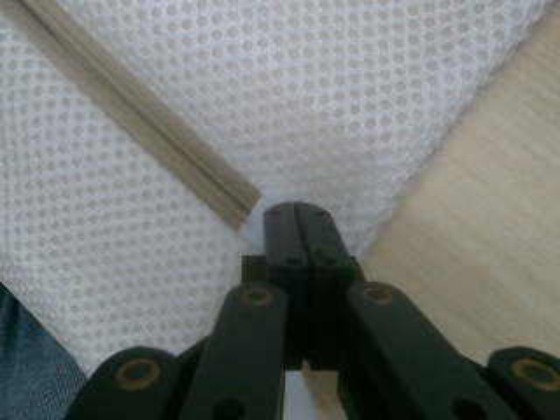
The distance between the lens and the spot at pixel 308,310 is 7.3 cm.
The depth of the spot at pixel 93,65 is 11.7 cm.
Of the spot at pixel 182,186 and the spot at pixel 279,286, the one with the larger depth is the spot at pixel 182,186.
